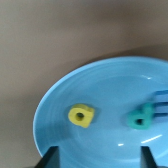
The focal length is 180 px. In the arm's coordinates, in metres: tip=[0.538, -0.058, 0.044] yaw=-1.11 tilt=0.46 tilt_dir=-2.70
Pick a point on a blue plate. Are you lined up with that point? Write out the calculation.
Blue plate: at (110, 82)
Going straight down, the gripper lands at: (102, 120)
Offset right in the picture ≈ 0.010 m
Offset up in the picture ≈ 0.047 m
Picture right, in the arm's axes = (cos(yaw), sin(yaw)) = (cos(-1.11), sin(-1.11)) = (0.445, -0.896)
Picture up, in the arm's axes = (-sin(yaw), cos(yaw)) = (0.896, 0.445)
Move = offset right × picture right + offset up × picture up = 0.010 × (0.445, -0.896) + 0.047 × (0.896, 0.445) = (0.047, 0.012) m
Target = tip + move = (0.538, -0.058) + (0.047, 0.012) = (0.585, -0.046) m
Length of the move = √(0.047² + 0.012²) = 0.049 m
Lined up (within 0.02 m)? 0.049 ≥ 0.02, so no
